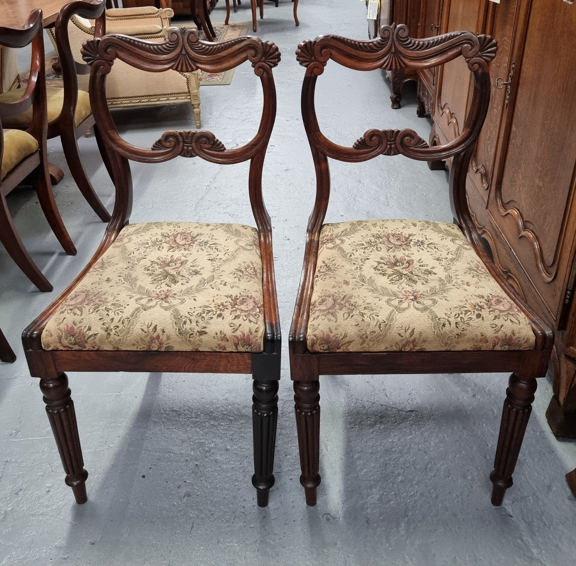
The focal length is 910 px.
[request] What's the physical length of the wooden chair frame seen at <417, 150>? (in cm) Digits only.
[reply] 87.0
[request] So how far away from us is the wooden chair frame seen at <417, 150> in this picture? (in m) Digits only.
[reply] 1.706
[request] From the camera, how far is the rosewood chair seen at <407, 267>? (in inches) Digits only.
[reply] 64.8
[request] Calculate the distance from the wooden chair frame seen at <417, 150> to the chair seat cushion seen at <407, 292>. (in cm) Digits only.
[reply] 30.1
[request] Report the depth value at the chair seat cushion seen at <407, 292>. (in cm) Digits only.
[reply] 157.3
